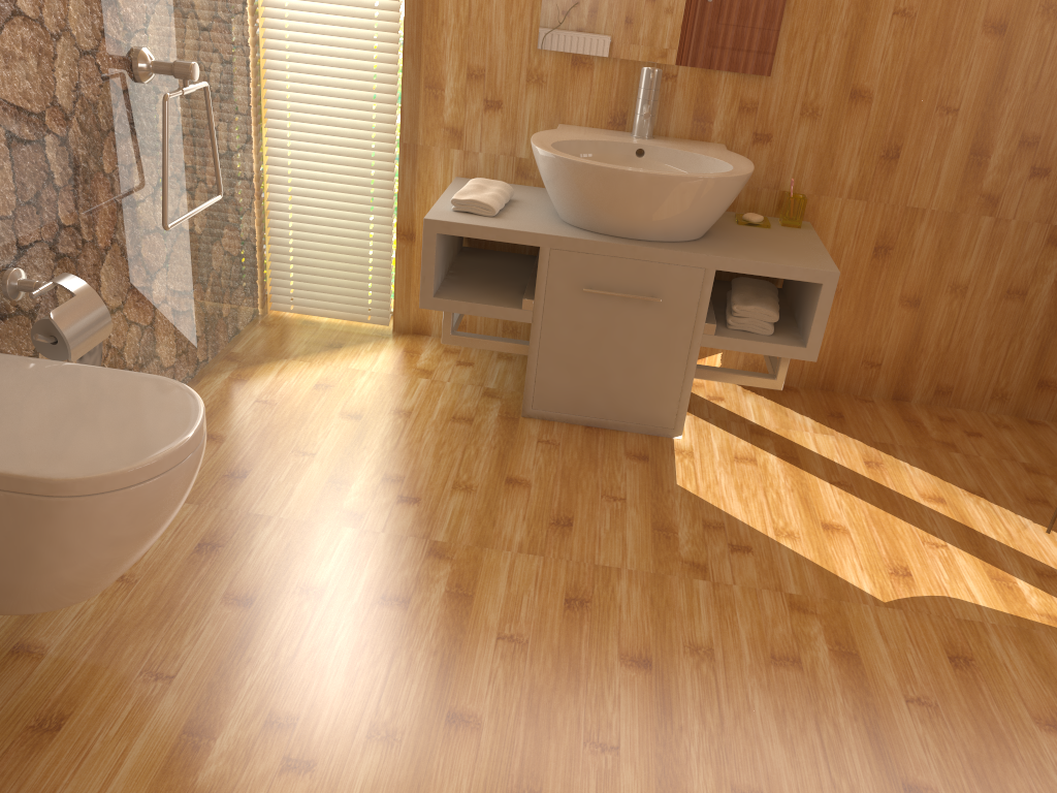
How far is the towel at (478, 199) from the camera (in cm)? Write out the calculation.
Endpoints: (456, 192), (508, 201)
Physical size ~ 15.4 cm
Size in the image = sqrt((508 - 456)**2 + (201 - 192)**2) = 53 px
Focal length ~ 920 px
Depth = focal length * physical size / size in the image = 920 * 15.4 / 53 = 267.3 cm
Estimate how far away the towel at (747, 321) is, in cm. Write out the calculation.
Endpoints: (727, 299), (773, 333)
Physical size ~ 16.9 cm
Size in the image = sqrt((773 - 727)**2 + (333 - 299)**2) = 57 px
Depth = focal length * physical size / size in the image = 920 * 16.9 / 57 = 272.8 cm
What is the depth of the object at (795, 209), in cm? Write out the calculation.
Endpoints: (796, 193), (788, 226)
Physical size ~ 10.4 cm
Size in the image = sqrt((796 - 788)**2 + (226 - 193)**2) = 34 px
Depth = focal length * physical size / size in the image = 920 * 10.4 / 34 = 281.4 cm
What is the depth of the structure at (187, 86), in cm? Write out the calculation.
Endpoints: (142, 47), (178, 225)
Physical size ~ 44.1 cm
Size in the image = sqrt((178 - 142)**2 + (225 - 47)**2) = 182 px
Depth = focal length * physical size / size in the image = 920 * 44.1 / 182 = 222.9 cm
